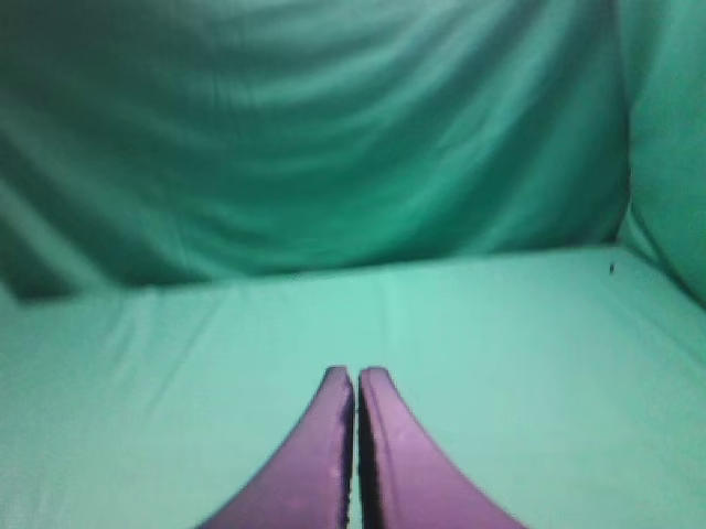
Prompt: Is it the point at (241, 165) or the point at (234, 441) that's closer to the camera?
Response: The point at (234, 441)

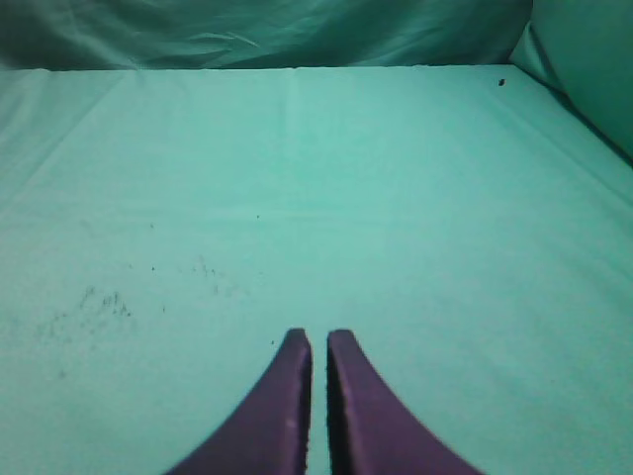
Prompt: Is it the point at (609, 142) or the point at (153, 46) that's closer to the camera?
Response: The point at (609, 142)

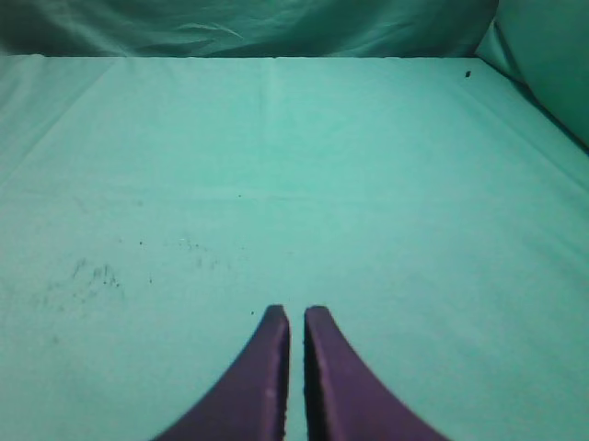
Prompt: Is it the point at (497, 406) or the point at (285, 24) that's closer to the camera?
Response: The point at (497, 406)

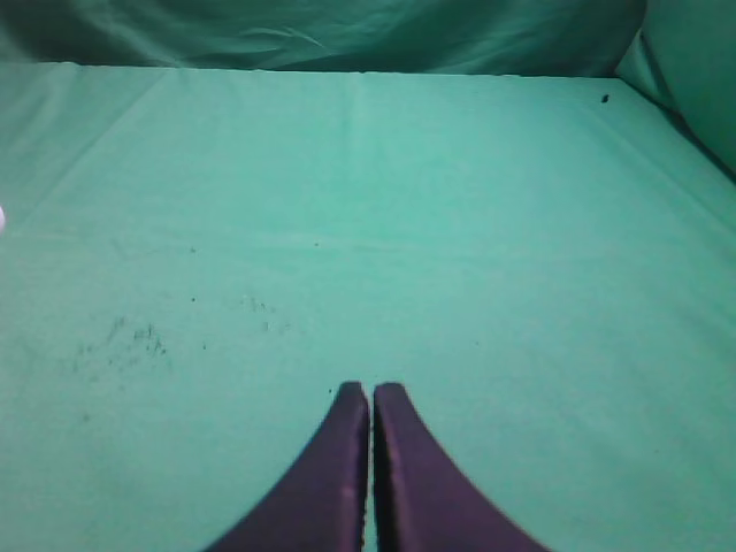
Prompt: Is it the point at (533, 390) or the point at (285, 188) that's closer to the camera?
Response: The point at (533, 390)

